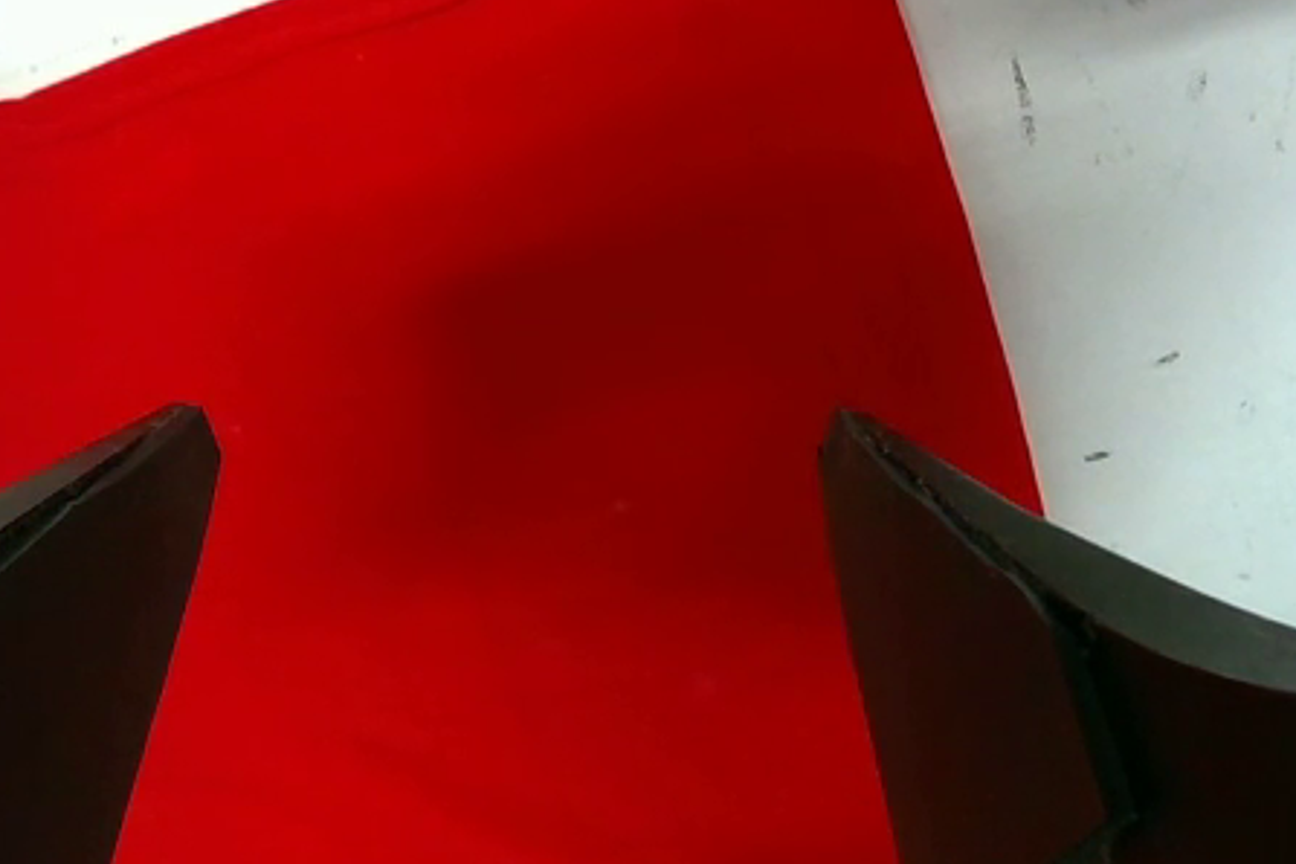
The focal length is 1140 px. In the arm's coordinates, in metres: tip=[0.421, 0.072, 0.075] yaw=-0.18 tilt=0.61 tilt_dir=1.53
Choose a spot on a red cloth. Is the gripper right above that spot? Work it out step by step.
Red cloth: pixel (520, 236)
Spot straight below the gripper: (562, 308)
Gap right in the image ≈ -0.008 m
Gap up in the image ≈ 0.014 m
Image right, in the arm's axes = (cos(yaw), sin(yaw)) = (cos(-0.18), sin(-0.18)) = (0.984, -0.179)
Image up, in the arm's axes = (-sin(yaw), cos(yaw)) = (0.179, 0.984)
Move = gap right * image right + gap up * image up = -0.008 * (0.984, -0.179) + 0.014 * (0.179, 0.984) = (-0.005, 0.015) m
Goal = tip + move = (0.421, 0.072) + (-0.005, 0.015) = (0.416, 0.087) m
Distance to move = sqrt((-0.005)^2 + 0.015^2) = 0.016 m
Lined up (within 0.02 m)? 0.016 < 0.02, so yes
